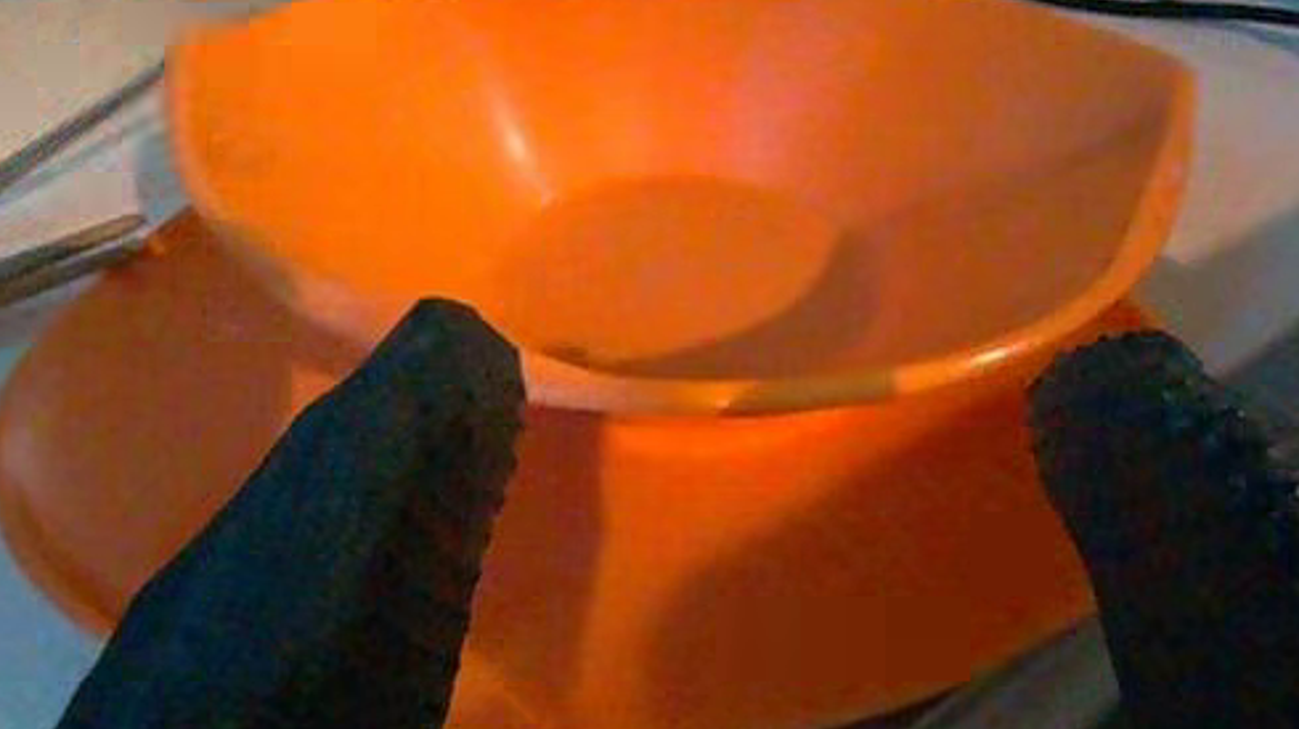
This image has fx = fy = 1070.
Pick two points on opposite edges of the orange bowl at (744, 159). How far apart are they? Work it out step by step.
True size ≈ 17.6 cm
Edge pixels: (178, 159), (1186, 159)
Size in pixels = 1186 - 178 = 1008 px
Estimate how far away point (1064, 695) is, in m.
0.172
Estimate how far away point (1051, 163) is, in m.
0.222
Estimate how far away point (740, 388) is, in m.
0.136
